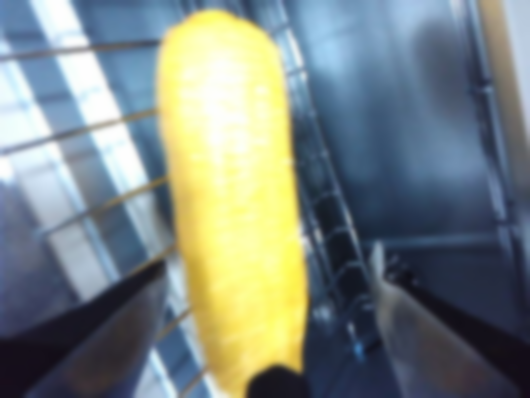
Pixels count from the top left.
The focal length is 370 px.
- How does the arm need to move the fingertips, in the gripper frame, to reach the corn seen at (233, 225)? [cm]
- Estimate: 1.2 cm left, 2.2 cm up and 0.9 cm back.
